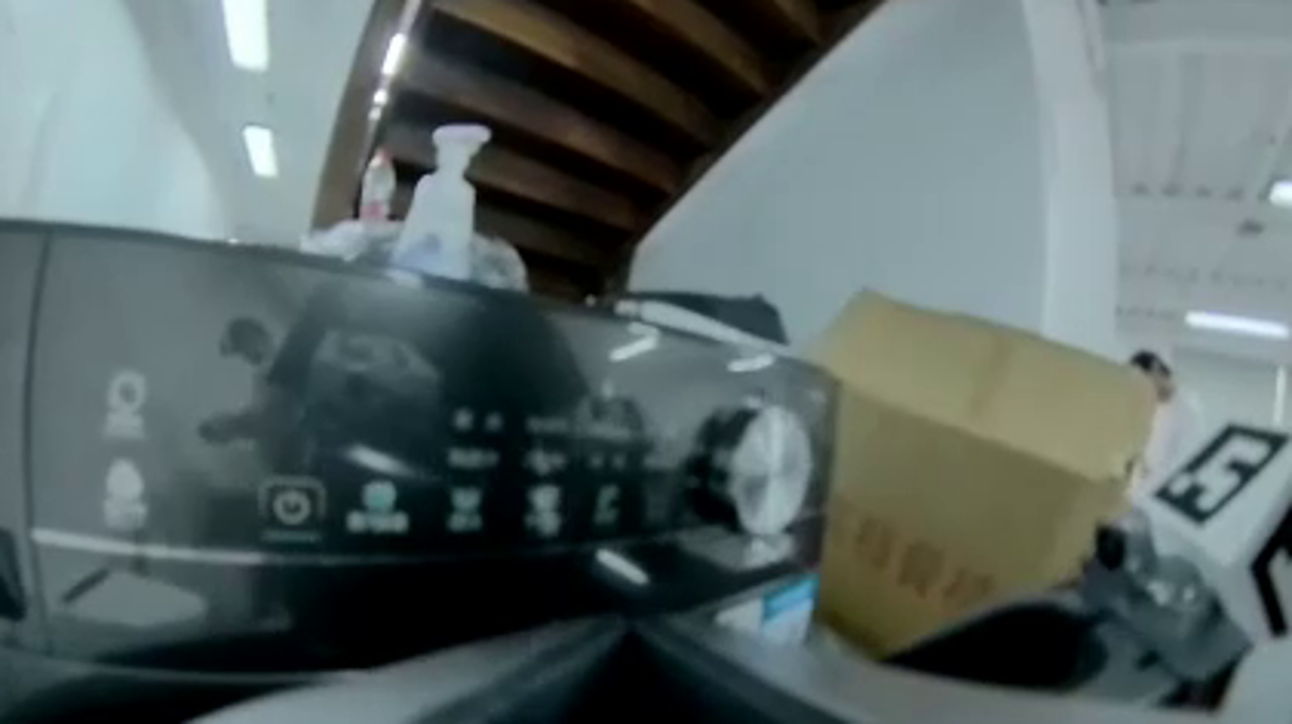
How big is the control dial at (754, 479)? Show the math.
Physical size ≈ 6.1 cm
Opposite edges: (754, 406), (754, 532)
Size in the image = 532 - 406 = 126 px
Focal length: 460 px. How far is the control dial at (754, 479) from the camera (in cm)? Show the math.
Distance from the camera = focal length × physical size / size in the image = 460 × 6.1 / 126 = 22.3 cm
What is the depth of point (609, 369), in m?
0.174
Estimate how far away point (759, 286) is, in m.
1.713
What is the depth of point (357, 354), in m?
0.126
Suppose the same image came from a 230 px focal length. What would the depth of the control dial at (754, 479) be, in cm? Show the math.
Distance from the camera = focal length × physical size / size in the image = 230 × 6.1 / 126 = 11.1 cm
